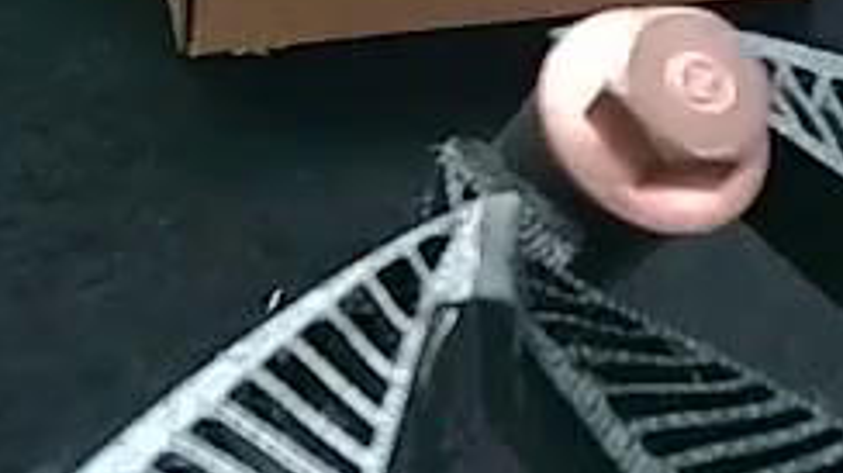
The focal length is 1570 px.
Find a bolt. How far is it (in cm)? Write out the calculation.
Pixel: (658, 122)
Opposite edges: (537, 122), (768, 122)
Apparent size = 768 - 537 = 231 px
Physical size ≈ 1.9 cm
Distance from the camera = focal length * physical size / apparent size = 1570 * 1.9 / 231 = 12.9 cm
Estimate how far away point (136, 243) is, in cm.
29.9
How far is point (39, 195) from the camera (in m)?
0.30
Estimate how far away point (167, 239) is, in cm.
30.1
